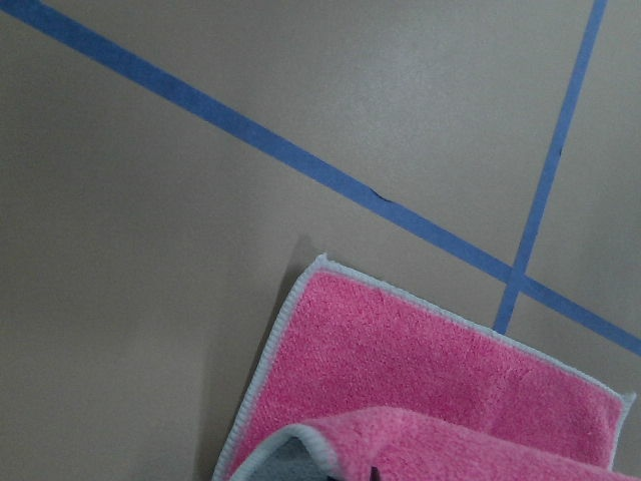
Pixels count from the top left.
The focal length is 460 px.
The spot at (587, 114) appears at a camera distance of 28.8 centimeters.
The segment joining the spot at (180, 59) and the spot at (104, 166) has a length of 5.5 centimeters.
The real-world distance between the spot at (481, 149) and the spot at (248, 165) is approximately 13.1 centimeters.
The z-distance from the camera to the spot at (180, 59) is 19.5 centimeters.
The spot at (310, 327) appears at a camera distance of 21.4 centimeters.
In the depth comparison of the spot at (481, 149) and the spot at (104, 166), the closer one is the spot at (104, 166).
